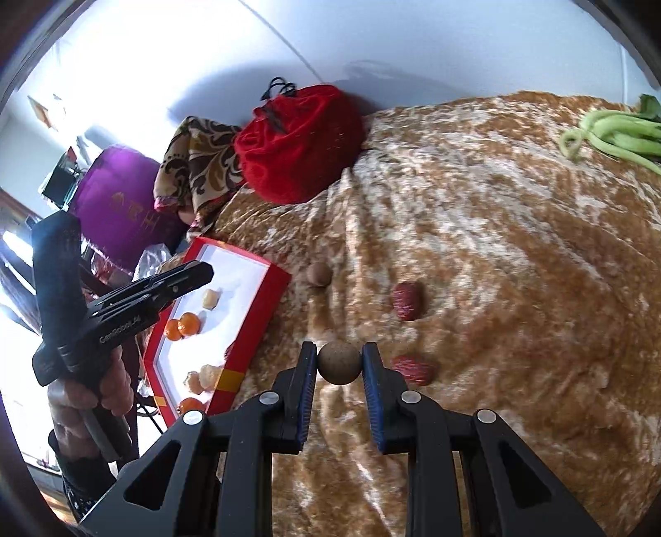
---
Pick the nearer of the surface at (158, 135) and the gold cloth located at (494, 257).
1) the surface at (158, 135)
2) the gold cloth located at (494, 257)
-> 2)
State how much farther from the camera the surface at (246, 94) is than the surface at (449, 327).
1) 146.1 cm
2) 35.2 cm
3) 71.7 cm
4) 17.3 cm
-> 4)
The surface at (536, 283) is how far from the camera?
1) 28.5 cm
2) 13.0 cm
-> 2)
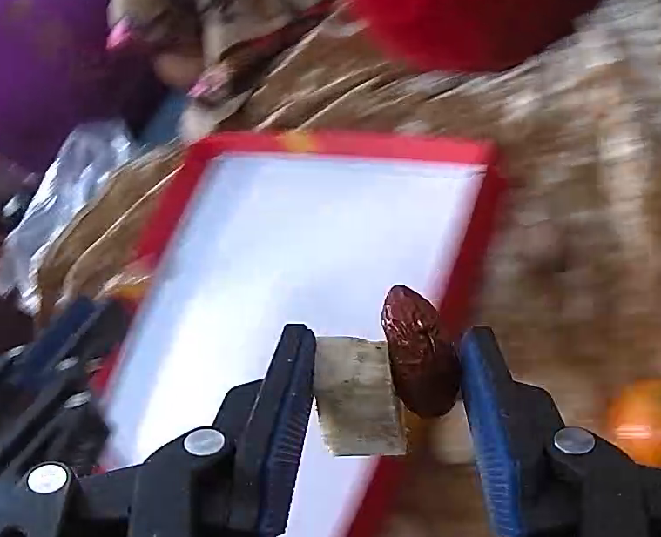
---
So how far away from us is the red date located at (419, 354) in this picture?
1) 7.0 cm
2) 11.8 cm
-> 2)
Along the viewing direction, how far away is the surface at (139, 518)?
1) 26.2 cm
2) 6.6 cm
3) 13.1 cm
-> 2)
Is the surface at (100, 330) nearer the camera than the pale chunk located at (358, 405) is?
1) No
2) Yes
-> 1)
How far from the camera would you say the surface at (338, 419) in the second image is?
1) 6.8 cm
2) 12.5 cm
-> 2)
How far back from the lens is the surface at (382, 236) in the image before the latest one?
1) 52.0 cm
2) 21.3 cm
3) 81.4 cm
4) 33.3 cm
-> 2)
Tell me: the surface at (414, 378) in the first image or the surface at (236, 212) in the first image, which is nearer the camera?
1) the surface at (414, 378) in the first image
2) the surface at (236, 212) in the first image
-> 1)
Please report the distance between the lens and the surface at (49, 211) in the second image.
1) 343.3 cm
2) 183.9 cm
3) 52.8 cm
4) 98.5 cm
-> 3)
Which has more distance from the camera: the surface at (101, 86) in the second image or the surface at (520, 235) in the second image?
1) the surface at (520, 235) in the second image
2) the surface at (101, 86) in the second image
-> 2)
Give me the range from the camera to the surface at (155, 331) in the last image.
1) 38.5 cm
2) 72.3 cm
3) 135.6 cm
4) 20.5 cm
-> 1)
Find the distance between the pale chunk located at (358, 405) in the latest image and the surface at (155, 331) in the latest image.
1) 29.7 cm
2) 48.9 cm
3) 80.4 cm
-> 1)
